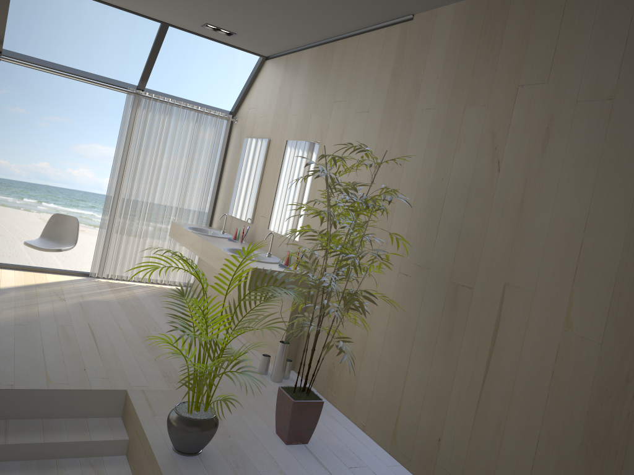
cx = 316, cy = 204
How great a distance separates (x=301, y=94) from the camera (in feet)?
16.6

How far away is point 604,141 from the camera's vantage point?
2395 millimetres

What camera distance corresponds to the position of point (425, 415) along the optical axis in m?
3.03

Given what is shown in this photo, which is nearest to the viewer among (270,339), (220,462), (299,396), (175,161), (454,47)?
(220,462)

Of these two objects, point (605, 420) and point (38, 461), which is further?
point (38, 461)

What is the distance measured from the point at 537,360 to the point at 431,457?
88cm

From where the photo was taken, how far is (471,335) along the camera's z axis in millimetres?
2847

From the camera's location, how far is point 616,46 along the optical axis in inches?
95.5

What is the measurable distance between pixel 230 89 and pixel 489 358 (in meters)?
14.5

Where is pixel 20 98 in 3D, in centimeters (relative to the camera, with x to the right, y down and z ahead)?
(-779, -279, 1440)

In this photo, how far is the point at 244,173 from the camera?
5.88 m

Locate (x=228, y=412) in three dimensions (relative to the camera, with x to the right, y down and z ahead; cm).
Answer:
(-53, 126, 332)

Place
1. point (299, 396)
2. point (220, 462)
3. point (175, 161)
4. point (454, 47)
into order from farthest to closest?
point (175, 161)
point (454, 47)
point (299, 396)
point (220, 462)

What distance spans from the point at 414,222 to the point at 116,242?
3.83 metres

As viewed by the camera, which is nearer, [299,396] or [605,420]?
[605,420]

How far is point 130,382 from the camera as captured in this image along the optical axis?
11.3 ft

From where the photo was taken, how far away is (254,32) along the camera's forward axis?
200 inches

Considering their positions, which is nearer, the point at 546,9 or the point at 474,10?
the point at 546,9

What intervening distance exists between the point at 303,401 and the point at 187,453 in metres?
0.67

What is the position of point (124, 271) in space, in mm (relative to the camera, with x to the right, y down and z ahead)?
(-2125, 734, 6040)

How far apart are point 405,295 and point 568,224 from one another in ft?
3.79

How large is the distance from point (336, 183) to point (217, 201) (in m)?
3.61

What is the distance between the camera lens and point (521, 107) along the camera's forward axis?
283 cm
